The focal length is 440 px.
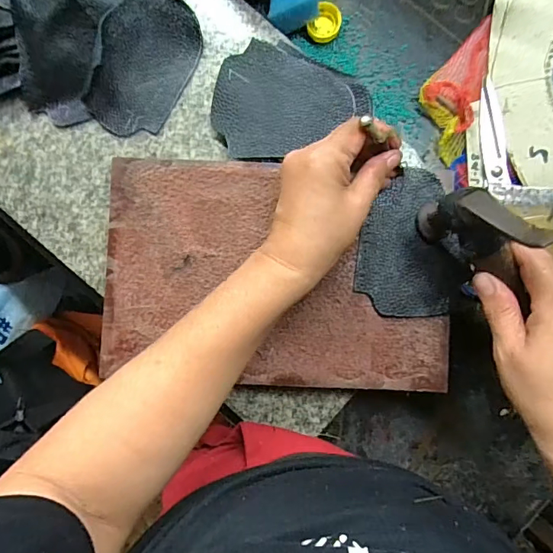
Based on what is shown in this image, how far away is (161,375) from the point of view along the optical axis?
278 millimetres

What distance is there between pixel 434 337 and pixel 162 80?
313 mm

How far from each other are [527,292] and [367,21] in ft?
0.920

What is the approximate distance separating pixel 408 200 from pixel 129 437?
26.6 centimetres

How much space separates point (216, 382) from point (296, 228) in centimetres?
11.5

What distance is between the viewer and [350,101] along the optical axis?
370 millimetres

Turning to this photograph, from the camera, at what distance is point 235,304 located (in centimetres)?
29.4

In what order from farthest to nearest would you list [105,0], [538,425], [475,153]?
[475,153] > [105,0] > [538,425]

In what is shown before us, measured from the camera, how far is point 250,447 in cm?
36.3

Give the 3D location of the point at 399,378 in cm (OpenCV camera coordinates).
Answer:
(9.9, 8.2, 35.8)

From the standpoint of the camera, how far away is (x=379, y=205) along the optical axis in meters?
0.358

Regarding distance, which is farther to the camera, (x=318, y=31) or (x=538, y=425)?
(x=318, y=31)

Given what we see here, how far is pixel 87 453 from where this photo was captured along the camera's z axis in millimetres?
257

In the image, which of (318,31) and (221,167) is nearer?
(221,167)

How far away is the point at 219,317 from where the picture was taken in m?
0.292

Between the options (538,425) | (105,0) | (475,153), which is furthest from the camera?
(475,153)

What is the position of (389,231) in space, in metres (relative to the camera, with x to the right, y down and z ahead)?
(0.091, -0.036, 0.357)

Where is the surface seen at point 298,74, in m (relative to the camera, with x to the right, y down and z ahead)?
(0.018, -0.168, 0.368)

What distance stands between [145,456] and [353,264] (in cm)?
20.5

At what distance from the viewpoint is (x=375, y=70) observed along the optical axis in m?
0.402

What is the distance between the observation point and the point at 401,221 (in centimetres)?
35.8

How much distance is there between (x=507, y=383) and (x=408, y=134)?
0.233 meters

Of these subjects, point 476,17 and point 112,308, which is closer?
point 112,308
